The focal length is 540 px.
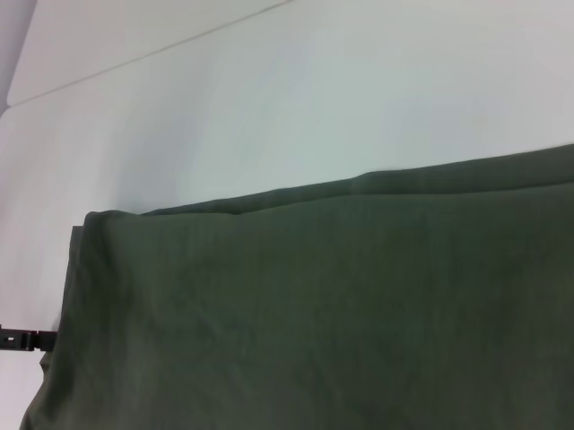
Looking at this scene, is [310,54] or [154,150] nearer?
[310,54]

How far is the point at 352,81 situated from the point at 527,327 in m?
0.216

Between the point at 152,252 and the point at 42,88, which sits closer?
the point at 152,252

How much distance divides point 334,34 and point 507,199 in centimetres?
20.7

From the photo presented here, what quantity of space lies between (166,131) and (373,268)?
0.955 feet

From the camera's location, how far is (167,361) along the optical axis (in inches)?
16.88

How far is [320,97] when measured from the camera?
41.7 cm

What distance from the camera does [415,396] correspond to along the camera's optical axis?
0.965ft

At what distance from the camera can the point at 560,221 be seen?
0.277 m

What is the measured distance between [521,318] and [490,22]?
0.187 metres

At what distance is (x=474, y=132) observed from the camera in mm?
326

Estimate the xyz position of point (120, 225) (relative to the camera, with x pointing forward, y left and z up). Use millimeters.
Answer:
(510, 161, -8)

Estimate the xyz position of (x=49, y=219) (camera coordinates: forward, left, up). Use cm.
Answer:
(64.4, 28.5, -0.4)

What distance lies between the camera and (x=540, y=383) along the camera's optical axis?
26.1cm

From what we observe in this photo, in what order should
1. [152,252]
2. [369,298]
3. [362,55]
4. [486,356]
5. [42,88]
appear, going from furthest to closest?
[42,88], [152,252], [362,55], [369,298], [486,356]

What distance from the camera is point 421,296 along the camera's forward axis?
12.21 inches

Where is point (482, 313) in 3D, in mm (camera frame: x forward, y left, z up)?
(286, -99, -51)

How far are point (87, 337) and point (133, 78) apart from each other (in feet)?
0.962

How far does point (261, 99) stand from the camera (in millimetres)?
461

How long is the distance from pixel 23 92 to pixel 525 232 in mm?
777

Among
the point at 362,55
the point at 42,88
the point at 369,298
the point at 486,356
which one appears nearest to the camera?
the point at 486,356

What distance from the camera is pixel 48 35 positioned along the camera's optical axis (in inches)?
32.71
